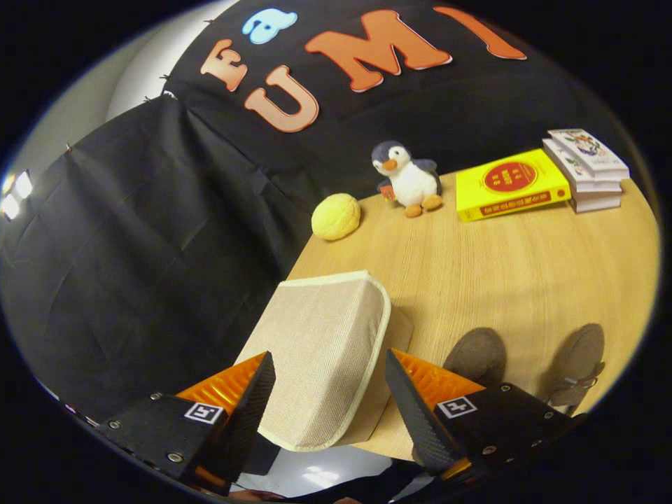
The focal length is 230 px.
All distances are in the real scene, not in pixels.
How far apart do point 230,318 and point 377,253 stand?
2.378 ft

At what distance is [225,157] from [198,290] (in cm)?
76.2

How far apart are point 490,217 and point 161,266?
1084 millimetres

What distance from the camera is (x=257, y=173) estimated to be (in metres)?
1.090

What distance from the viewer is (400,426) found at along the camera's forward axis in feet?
0.700

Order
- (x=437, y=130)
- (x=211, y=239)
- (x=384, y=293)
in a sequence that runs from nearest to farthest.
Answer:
1. (x=384, y=293)
2. (x=437, y=130)
3. (x=211, y=239)

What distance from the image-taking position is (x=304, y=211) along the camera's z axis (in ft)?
4.066

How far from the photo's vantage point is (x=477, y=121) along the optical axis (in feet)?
1.518

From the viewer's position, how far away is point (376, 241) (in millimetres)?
601

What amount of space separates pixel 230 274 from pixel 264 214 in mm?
391

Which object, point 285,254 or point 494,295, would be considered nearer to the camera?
point 494,295

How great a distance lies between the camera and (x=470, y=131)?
1.663 feet

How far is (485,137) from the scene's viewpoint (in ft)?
1.613

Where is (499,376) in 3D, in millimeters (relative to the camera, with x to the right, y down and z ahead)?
(212, 178, 191)

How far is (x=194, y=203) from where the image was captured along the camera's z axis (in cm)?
87.5

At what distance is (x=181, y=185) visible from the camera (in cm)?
84.1

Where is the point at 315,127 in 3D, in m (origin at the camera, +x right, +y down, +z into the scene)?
(-0.073, -0.554, 0.766)

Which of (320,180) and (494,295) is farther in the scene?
(320,180)

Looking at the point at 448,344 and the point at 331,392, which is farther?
the point at 448,344

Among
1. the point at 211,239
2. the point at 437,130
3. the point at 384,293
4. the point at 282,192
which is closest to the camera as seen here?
the point at 384,293

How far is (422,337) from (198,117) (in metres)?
1.435

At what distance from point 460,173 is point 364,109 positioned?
39.1 centimetres

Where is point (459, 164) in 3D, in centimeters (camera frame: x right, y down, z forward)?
(40.7, -33.1, 62.5)
